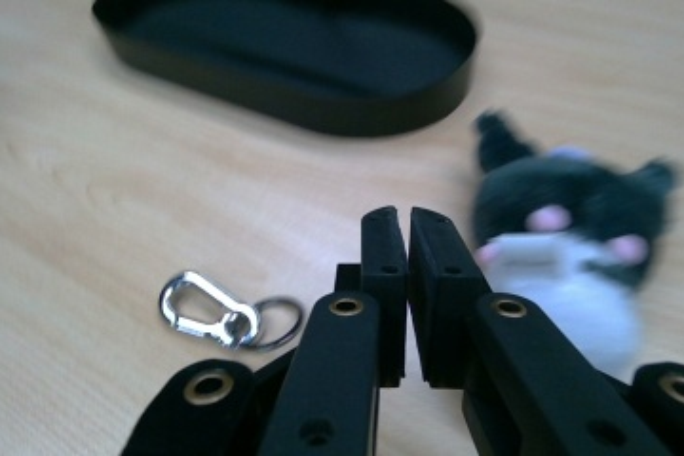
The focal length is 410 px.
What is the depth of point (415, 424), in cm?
14.7
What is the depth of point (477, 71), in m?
0.287
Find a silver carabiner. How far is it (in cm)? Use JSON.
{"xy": [219, 329], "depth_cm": 17.0}
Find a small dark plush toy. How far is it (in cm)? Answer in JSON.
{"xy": [569, 217], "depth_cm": 15.3}
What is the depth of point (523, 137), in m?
0.242
